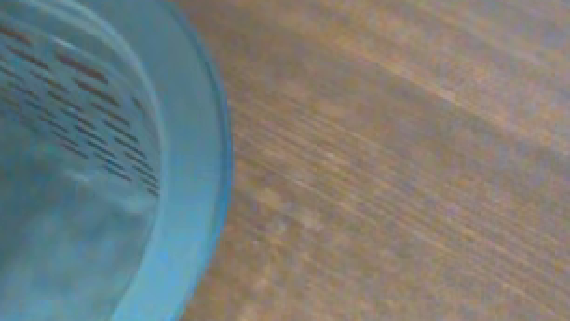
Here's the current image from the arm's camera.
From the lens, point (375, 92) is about 46.7 cm away.
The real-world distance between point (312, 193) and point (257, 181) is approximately 4.0 cm.
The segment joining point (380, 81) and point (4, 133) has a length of 29.3 cm.
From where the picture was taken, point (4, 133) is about 44.9 cm away.
